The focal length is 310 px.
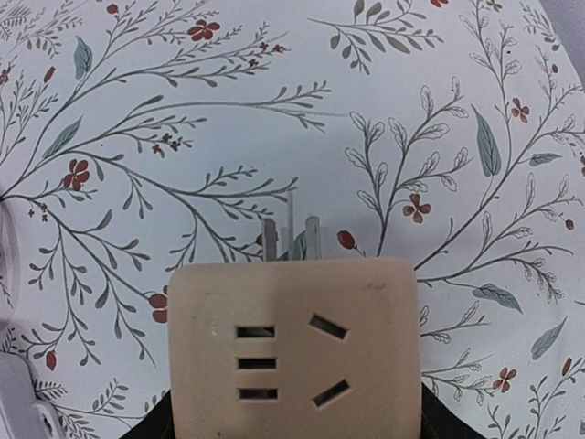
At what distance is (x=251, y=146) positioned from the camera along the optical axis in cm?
12.3

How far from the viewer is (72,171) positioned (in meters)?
0.119

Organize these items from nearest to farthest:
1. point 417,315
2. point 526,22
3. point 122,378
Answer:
point 417,315 < point 122,378 < point 526,22

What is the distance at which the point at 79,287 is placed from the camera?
116mm

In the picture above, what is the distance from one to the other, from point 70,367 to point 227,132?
13.5cm

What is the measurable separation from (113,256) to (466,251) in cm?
15.3

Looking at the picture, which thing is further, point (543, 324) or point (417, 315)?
point (543, 324)

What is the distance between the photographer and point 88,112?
12.2 centimetres

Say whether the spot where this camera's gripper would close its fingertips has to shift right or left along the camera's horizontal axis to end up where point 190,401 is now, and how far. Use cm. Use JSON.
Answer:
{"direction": "left", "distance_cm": 2.3}

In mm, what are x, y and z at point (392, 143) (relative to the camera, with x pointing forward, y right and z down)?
(125, 42, -32)

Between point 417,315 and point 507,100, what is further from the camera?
point 507,100

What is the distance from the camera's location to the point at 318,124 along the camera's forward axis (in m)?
0.124

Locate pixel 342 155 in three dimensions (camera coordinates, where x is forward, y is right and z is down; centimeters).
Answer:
(12.4, 2.0, -2.6)

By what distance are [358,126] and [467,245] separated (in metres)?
0.070

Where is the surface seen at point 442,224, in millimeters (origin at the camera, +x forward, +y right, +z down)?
(123, 64, 3)

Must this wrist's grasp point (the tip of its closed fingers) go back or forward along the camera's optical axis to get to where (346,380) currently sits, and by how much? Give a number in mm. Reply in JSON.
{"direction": "back", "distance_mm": 37}

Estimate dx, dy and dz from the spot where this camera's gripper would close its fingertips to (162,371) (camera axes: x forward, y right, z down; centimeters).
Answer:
(2.1, -5.8, 1.3)

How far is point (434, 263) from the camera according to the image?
12.2cm

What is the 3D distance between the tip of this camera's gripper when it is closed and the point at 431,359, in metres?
0.066

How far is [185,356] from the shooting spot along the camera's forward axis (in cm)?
5.7

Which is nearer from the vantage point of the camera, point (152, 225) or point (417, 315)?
point (417, 315)

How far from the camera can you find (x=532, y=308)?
0.122 metres

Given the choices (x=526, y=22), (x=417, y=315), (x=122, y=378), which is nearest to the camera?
(x=417, y=315)

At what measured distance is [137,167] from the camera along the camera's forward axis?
4.74 inches

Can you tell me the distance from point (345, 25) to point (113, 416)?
219 millimetres

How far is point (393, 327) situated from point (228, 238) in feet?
0.255

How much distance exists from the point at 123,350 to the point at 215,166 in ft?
0.295
